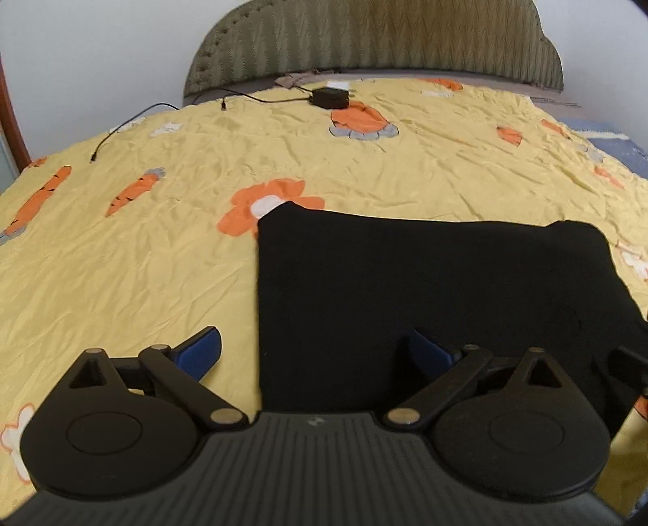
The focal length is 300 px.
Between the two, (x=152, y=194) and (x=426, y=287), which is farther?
(x=152, y=194)

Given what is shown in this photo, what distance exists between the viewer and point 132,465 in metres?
0.04

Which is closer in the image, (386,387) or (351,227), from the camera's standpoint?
(386,387)

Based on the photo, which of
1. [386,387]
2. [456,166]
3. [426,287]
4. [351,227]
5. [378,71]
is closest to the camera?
[386,387]

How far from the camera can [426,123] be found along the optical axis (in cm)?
42.9

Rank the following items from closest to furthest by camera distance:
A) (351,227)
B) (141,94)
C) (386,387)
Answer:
1. (386,387)
2. (351,227)
3. (141,94)

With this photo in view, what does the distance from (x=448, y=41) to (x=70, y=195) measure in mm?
1411

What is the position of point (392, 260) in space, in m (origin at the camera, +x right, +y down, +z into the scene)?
(0.053, 0.002, 0.202)

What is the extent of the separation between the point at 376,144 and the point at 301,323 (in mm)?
281

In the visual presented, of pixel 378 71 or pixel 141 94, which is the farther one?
pixel 378 71

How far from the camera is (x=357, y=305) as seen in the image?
18.2 centimetres

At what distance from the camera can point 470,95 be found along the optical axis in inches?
23.66

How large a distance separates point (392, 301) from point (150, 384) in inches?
5.69

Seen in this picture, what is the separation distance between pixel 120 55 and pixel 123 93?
0.15 meters

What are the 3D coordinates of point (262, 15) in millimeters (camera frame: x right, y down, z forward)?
(-176, -807, 753)

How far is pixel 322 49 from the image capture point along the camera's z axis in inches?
35.36

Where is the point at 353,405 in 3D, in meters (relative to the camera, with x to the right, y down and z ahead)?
(0.020, 0.075, 0.140)

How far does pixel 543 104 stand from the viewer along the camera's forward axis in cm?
81.5

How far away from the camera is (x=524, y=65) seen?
1093 mm

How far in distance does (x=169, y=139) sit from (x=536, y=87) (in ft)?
5.76

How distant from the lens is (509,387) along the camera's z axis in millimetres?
65

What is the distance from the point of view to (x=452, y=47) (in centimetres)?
98.1

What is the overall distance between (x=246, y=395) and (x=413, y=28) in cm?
130.9
